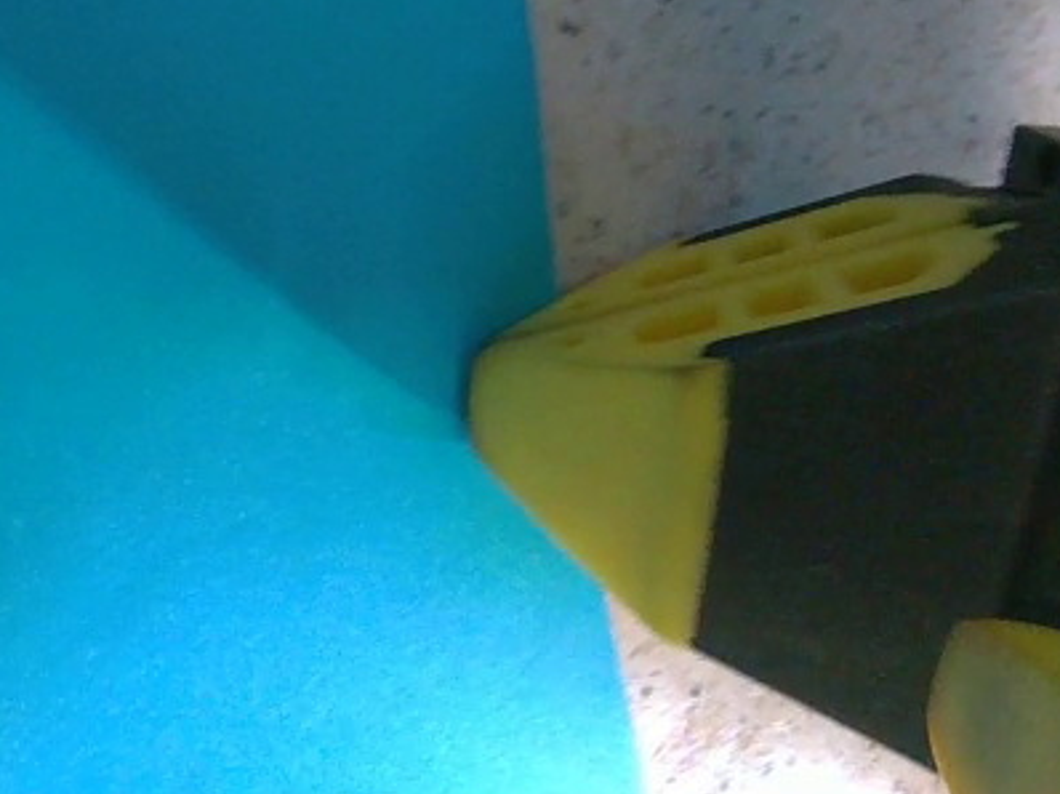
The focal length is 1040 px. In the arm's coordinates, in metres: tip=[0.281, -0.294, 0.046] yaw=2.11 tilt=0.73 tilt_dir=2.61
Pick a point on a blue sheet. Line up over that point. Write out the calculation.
Blue sheet: pixel (38, 91)
Where the gripper would land: (223, 547)
Error right in the picture ~ -0.019 m
Error up in the picture ~ 0.051 m
Picture right, in the arm's axes = (cos(yaw), sin(yaw)) = (cos(2.11), sin(2.11)) = (-0.513, 0.858)
Picture up, in the arm's axes = (-sin(yaw), cos(yaw)) = (-0.858, -0.513)
Move = error right * picture right + error up * picture up = -0.019 * (-0.513, 0.858) + 0.051 * (-0.858, -0.513) = (-0.034, -0.042) m
New position = tip + move = (0.281, -0.294) + (-0.034, -0.042) = (0.247, -0.336) m
Length of the move = sqrt((-0.034)**2 + (-0.042)**2) = 0.054 m
Lined up before the move (within 0.02 m)? 0.054 >= 0.02, so no
